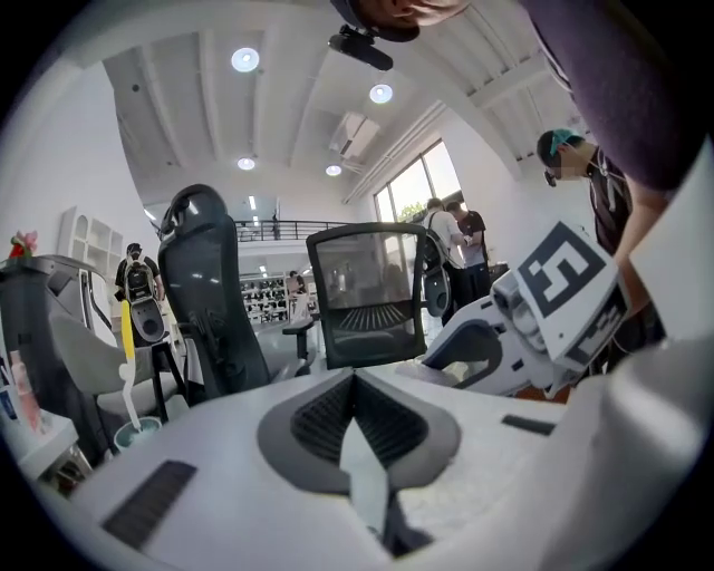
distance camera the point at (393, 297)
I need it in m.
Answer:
Roughly 0.72 metres from the viewpoint.
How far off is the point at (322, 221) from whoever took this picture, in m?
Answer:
That's 6.20 metres.
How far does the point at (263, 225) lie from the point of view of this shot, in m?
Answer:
Close to 5.15 metres.
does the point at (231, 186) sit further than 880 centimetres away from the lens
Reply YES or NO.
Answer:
NO.
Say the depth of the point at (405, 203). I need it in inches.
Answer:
194 inches or so.
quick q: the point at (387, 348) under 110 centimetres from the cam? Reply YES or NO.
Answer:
YES.
